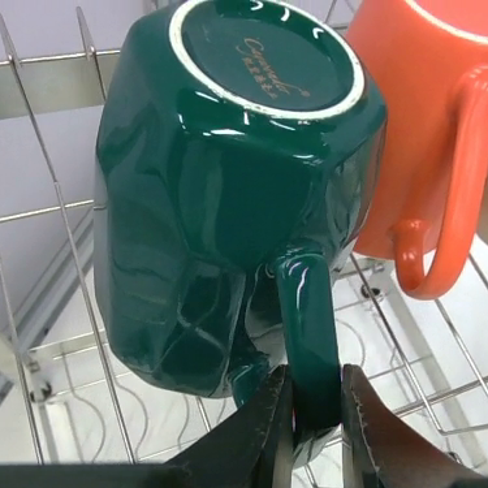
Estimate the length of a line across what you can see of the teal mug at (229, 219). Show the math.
Actual size ≈ 6.8 cm
Opposite edges: (100, 200), (354, 239)
Apparent size = √((354 - 100)² + (239 - 200)²) = 257 px
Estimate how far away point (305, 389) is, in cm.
13.1
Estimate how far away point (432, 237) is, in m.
0.21
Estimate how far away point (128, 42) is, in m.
0.12
